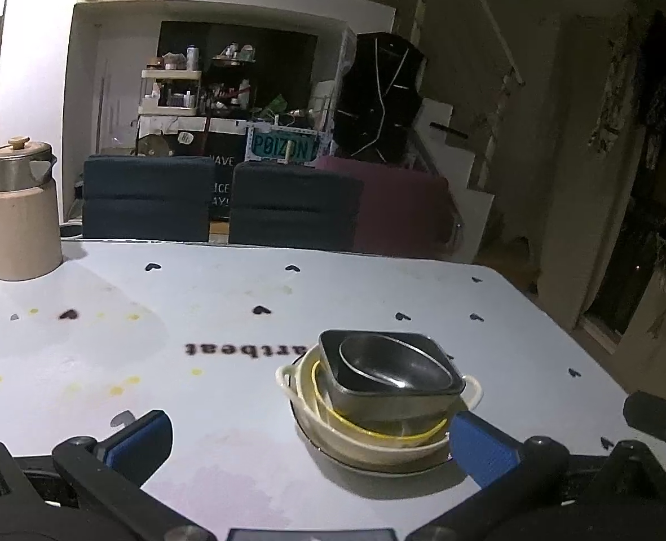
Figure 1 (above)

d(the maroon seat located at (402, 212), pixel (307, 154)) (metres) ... 0.60
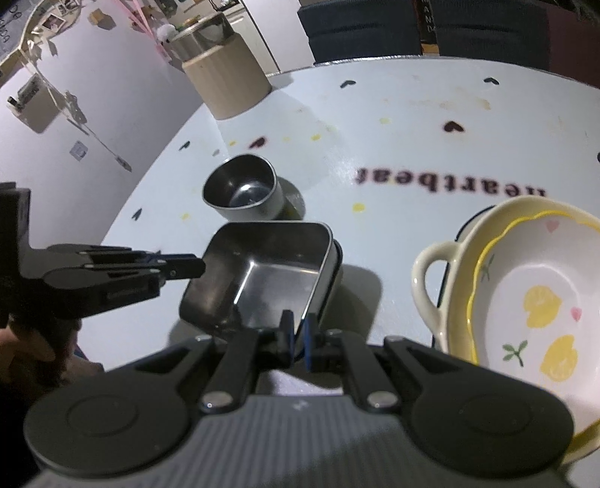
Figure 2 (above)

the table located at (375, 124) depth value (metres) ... 0.32
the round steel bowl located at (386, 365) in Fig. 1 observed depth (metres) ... 0.42
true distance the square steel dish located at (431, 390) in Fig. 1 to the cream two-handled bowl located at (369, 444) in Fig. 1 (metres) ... 0.07
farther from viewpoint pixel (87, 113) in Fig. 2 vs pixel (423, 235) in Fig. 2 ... pixel (87, 113) in Fig. 2
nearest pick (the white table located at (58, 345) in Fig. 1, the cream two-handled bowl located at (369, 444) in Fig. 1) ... cream two-handled bowl
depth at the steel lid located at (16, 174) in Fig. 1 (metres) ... 0.50
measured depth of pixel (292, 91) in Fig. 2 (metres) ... 0.46
